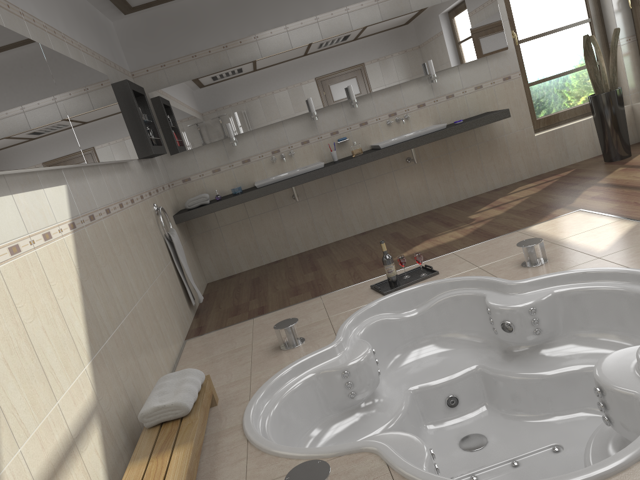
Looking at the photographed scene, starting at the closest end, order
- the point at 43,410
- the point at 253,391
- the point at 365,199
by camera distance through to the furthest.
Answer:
the point at 43,410 → the point at 253,391 → the point at 365,199

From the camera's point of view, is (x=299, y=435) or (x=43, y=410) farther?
(x=299, y=435)

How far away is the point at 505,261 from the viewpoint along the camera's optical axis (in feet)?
11.3

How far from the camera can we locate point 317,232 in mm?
5593

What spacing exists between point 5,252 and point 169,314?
74.6 inches

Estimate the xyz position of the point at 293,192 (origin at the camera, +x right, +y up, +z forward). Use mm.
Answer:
(-252, 453, 5251)

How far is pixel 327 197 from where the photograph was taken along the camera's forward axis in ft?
18.2

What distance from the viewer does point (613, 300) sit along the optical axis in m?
2.77

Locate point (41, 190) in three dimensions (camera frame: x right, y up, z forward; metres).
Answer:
(-1.18, 0.21, 2.34)

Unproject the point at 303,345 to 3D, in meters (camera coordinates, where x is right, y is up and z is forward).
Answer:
(-0.09, -0.59, 3.13)

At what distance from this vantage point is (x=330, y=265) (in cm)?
473

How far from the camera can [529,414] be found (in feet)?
9.53

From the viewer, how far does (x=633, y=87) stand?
5.69 m

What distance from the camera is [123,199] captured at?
354 cm

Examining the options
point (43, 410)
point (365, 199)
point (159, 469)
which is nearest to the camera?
point (43, 410)

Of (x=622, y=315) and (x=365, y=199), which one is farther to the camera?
(x=365, y=199)

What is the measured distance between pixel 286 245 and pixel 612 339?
3.34 m

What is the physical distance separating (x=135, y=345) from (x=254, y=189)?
239 centimetres

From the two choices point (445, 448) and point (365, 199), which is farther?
point (365, 199)

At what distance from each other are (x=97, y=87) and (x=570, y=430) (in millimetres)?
3317

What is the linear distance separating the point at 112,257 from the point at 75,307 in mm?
689

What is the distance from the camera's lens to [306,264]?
5.06 metres

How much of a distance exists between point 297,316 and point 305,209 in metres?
2.05
